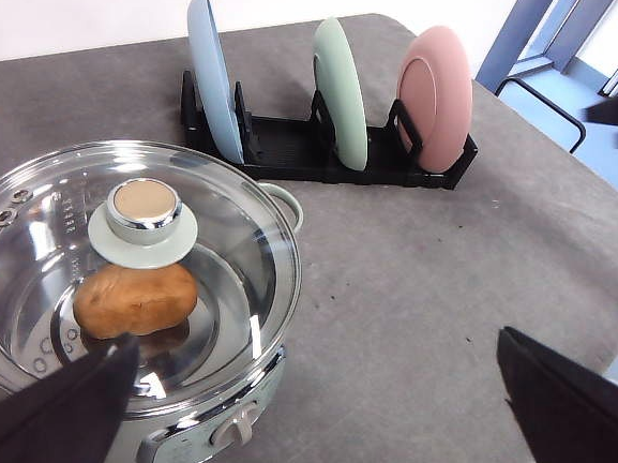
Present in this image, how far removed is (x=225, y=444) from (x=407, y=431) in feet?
0.661

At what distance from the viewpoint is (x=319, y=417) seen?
18.30 inches

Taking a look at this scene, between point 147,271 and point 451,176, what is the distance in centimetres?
49.6

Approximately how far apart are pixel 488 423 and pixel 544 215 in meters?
0.400

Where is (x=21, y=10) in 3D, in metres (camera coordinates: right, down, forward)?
(-0.382, -0.295, 0.659)

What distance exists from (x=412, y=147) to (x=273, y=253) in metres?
0.370

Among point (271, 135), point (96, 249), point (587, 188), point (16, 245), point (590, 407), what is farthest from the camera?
point (587, 188)

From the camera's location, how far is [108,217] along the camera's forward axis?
0.325 meters

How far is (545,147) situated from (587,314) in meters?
0.394

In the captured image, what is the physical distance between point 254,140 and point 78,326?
1.170 feet

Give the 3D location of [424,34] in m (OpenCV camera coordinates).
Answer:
(0.158, -0.268, 0.658)

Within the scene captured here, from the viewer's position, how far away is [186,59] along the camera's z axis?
0.808 metres

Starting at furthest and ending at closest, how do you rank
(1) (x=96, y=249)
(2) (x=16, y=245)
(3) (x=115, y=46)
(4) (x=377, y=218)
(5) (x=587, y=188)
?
1. (5) (x=587, y=188)
2. (3) (x=115, y=46)
3. (4) (x=377, y=218)
4. (2) (x=16, y=245)
5. (1) (x=96, y=249)

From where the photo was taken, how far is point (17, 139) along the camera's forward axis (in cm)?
60.0

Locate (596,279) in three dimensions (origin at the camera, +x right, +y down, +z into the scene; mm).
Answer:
(418, 70, 700)

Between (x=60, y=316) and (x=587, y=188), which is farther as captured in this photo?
(x=587, y=188)

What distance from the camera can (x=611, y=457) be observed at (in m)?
0.077

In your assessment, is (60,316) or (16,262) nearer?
(16,262)

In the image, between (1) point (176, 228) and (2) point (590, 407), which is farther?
(1) point (176, 228)

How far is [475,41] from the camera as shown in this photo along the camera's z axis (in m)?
1.548

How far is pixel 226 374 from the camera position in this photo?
1.101 ft

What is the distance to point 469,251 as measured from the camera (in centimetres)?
67.2

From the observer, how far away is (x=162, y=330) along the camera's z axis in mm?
436
